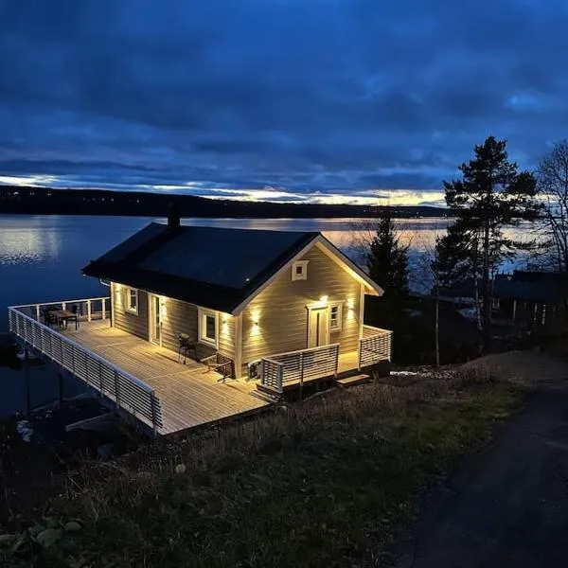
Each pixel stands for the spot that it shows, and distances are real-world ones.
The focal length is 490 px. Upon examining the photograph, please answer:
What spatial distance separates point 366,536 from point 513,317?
124 ft

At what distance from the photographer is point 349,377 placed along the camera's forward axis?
15266 millimetres

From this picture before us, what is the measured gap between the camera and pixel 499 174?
27.5m

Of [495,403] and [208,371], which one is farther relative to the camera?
[208,371]

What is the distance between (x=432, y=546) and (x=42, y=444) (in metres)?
12.6

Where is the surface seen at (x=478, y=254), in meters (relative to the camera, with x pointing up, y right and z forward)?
(1.74, 11.38, 28.62)

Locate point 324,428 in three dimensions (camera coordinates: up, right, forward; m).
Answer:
(-2.50, 0.70, 8.48)

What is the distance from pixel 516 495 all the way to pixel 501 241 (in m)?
23.9

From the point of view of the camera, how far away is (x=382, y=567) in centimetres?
468

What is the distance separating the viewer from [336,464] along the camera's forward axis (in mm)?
6820

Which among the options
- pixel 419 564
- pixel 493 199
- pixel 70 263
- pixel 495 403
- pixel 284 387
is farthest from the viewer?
pixel 70 263

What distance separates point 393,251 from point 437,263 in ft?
9.28

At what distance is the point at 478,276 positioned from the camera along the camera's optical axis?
35.8 meters

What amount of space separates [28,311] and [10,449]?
10.2 metres

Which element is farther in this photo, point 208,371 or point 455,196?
point 455,196

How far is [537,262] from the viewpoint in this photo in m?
29.5

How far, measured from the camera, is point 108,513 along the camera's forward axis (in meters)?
5.40

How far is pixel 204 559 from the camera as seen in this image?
15.2ft

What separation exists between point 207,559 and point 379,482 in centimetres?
259

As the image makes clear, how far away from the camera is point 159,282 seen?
16734 mm

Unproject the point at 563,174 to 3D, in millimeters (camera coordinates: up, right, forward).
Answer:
(5369, 13736, 24031)

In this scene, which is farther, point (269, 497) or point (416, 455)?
point (416, 455)

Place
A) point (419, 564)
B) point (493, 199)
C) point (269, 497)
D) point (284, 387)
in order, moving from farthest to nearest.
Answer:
point (493, 199)
point (284, 387)
point (269, 497)
point (419, 564)
